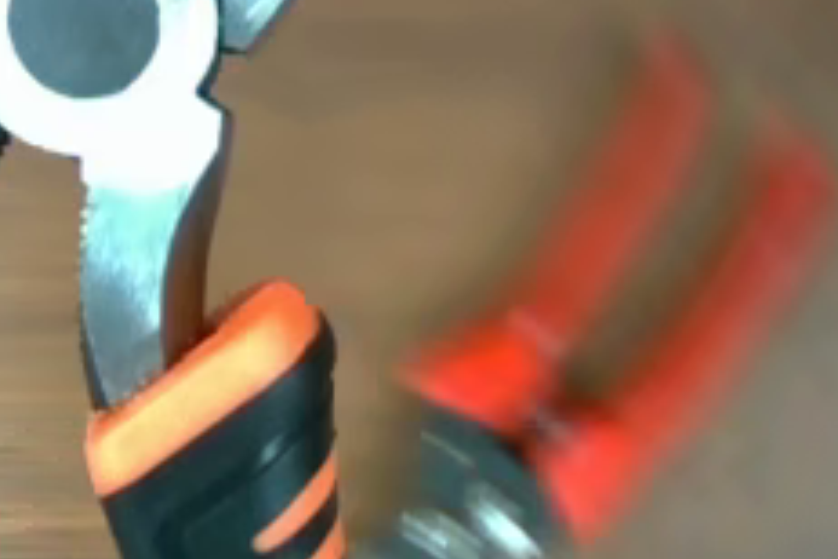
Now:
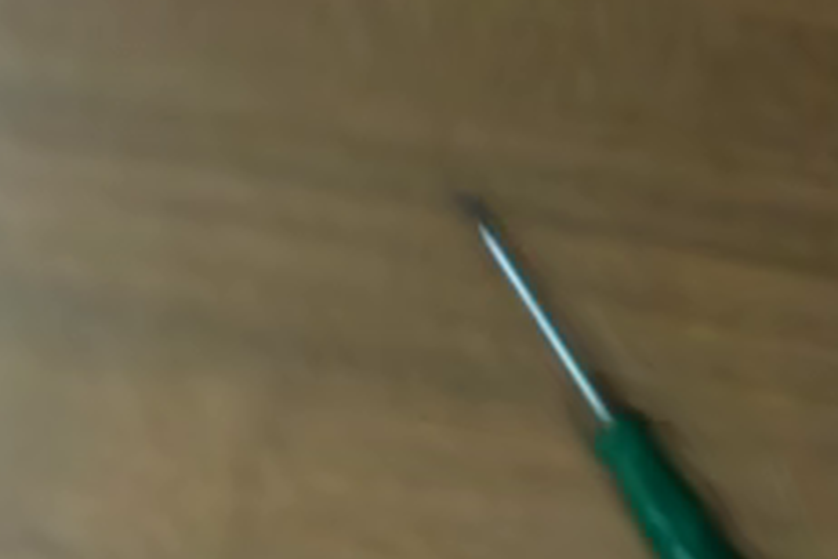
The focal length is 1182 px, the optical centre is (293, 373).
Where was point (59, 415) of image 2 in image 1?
[560, 183]
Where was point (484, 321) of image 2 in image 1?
out of view
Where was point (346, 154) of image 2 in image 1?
out of view
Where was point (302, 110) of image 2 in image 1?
out of view
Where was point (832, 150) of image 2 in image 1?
out of view
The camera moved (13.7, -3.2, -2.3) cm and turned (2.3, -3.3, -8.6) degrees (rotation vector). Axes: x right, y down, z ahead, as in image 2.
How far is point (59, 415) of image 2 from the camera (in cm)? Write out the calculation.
Match in image 1: (560, 183)
Lens distortion: small
With the camera's turn undone = (560, 183) rotated by (-2.3, 3.3, 8.6) degrees = (653, 276)
Shift in x = 653 - 59 = 594 px
Pixels from centre = 653 - 293 = 360 px
Depth = (focal length × move right - pixels from centre × move ahead) / shift = (1182 × 13.7 - 360 × (-2.3)) / 594 = (16193.4 - (-828)) / 594 = 17021.4 / 594 = 28.7 cm
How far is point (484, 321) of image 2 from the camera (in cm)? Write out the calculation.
Match in image 1: out of view, so can't triangulate
Depth ≈ 28.4 cm
